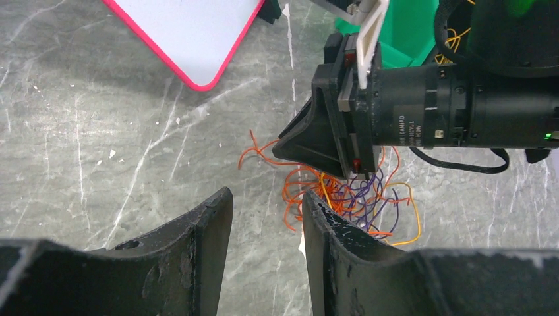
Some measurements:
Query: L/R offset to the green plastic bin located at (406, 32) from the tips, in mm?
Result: Just about 195 millimetres to the right.
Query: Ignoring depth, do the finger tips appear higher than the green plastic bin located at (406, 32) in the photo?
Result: No.
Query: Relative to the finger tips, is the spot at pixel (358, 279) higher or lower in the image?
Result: The spot at pixel (358, 279) is lower in the image.
